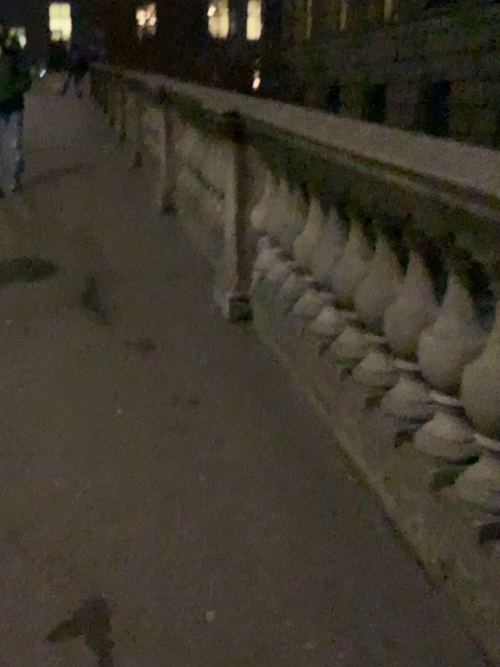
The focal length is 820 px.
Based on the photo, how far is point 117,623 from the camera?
2031 mm

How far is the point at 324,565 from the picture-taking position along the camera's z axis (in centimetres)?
223

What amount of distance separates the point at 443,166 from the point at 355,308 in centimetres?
104

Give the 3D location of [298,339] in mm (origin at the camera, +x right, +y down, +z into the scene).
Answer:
(198, 23, 3416)

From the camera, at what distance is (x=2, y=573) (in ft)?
7.33

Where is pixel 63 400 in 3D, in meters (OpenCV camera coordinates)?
(-0.76, 0.27, 3.33)

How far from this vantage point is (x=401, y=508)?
91.9 inches

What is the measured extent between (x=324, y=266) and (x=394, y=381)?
70 cm

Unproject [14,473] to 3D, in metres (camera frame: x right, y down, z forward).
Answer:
(-0.80, 0.47, 2.77)

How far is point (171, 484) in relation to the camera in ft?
8.79

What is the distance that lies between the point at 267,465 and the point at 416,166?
1202 millimetres

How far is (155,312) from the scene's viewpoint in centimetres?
440

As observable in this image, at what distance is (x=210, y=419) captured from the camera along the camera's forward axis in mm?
3127

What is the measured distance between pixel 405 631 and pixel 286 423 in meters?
1.18

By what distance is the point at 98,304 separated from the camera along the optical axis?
4598mm

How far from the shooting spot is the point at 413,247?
240cm

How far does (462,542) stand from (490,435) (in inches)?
11.3
